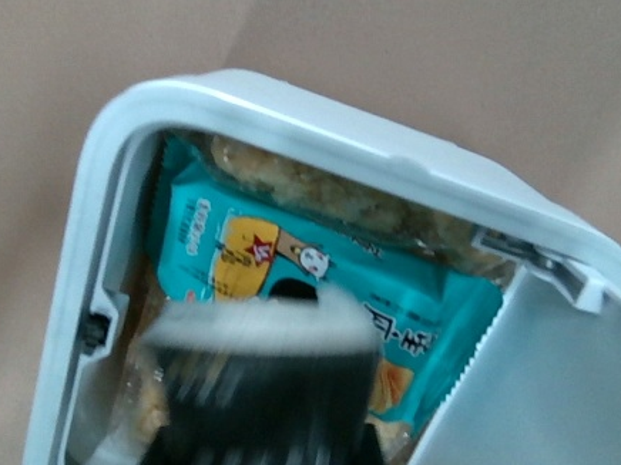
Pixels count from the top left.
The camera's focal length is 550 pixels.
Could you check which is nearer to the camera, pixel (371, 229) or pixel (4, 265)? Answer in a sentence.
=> Of pixel (371, 229) and pixel (4, 265), the lower depth value goes to pixel (371, 229).
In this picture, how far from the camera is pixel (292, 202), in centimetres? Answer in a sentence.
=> The photo places pixel (292, 202) at a depth of 16.3 cm.
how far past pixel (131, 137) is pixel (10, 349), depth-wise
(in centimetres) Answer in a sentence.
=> Along the optical axis, pixel (10, 349) lies beyond pixel (131, 137) by 15.5 cm.
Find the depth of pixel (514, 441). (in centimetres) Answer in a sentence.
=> Seen from the camera, pixel (514, 441) lies at a depth of 16.0 cm.
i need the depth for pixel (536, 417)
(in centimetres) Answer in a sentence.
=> The z-distance from the camera to pixel (536, 417) is 15.3 cm.
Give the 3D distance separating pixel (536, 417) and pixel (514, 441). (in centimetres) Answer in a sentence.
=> The Euclidean distance from pixel (536, 417) to pixel (514, 441) measures 1.2 cm.
